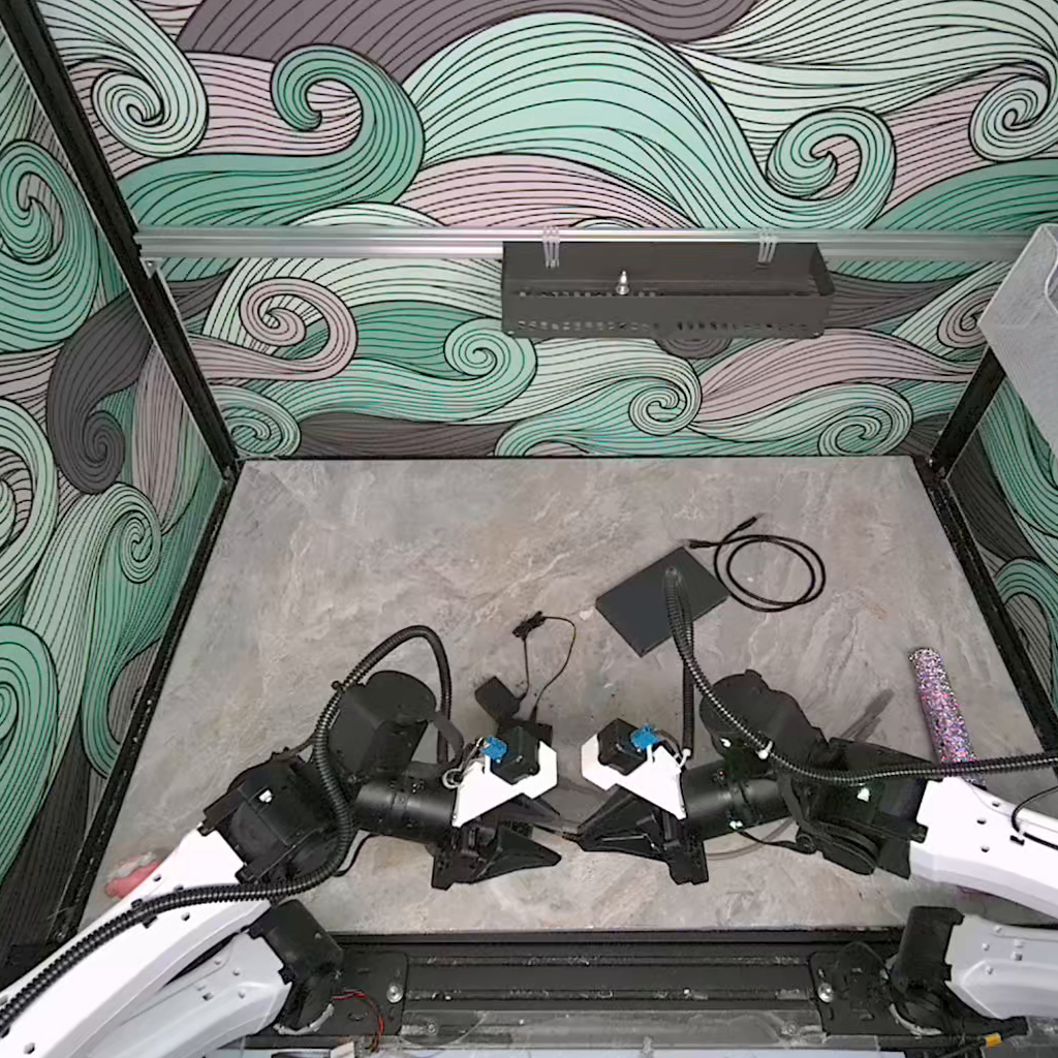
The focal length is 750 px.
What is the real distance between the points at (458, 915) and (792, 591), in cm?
61.8
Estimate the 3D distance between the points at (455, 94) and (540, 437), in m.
0.534
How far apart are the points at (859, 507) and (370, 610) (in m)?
0.770
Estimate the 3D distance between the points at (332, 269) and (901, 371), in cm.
88.4
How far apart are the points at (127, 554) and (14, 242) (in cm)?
39.7
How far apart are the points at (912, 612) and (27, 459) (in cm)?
112.3
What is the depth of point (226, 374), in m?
1.163
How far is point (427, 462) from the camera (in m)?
1.259
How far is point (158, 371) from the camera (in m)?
1.081
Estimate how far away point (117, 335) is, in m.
0.981
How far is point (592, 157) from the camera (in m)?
0.918
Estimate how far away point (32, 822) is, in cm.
81.0
